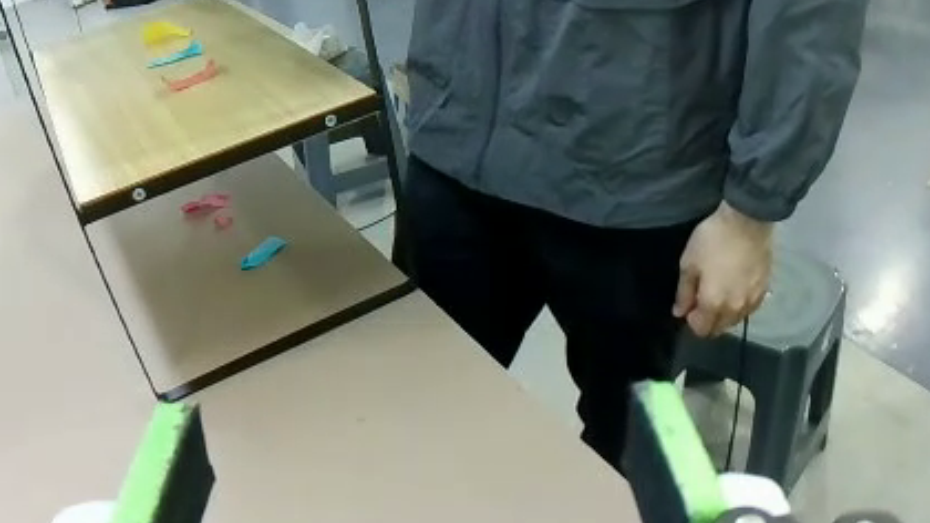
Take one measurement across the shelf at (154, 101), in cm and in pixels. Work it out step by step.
True span ~ 20.1 cm
Opposite edges: (54, 139), (301, 46)
Apparent span = sqrt((301 - 54)**2 + (139 - 46)**2) = 264 px
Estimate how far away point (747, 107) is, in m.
0.521
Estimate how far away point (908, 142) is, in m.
2.007
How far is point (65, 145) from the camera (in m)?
0.524
